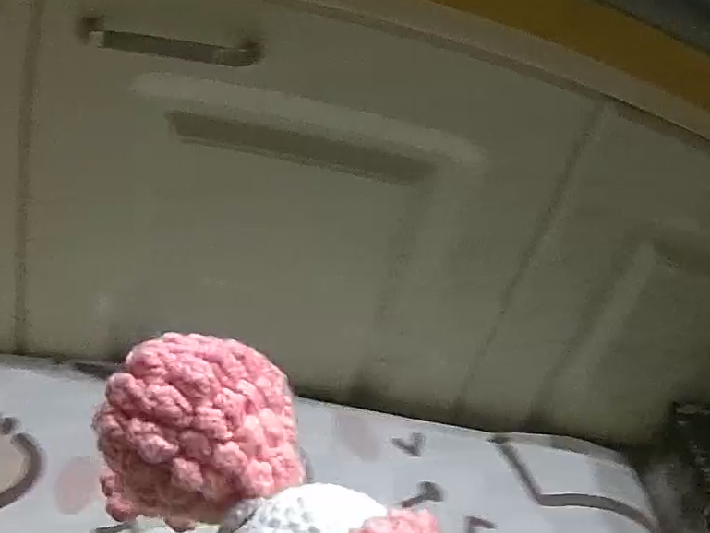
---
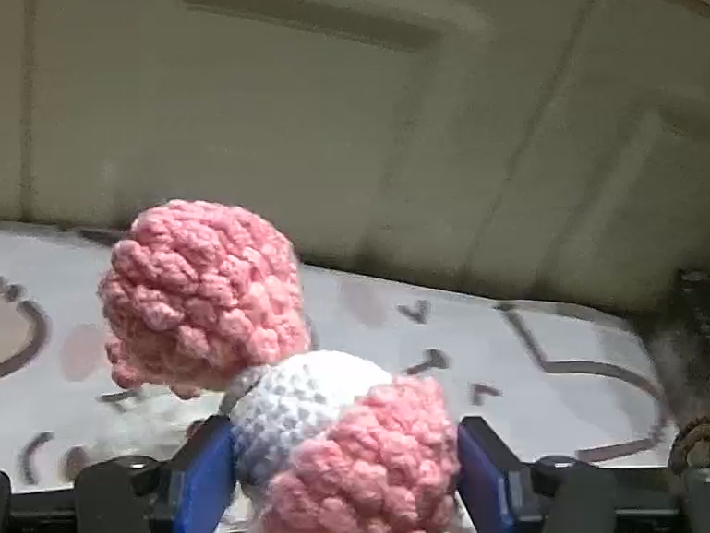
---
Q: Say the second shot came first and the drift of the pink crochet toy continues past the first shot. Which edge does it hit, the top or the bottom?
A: the bottom
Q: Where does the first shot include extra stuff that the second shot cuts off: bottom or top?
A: top
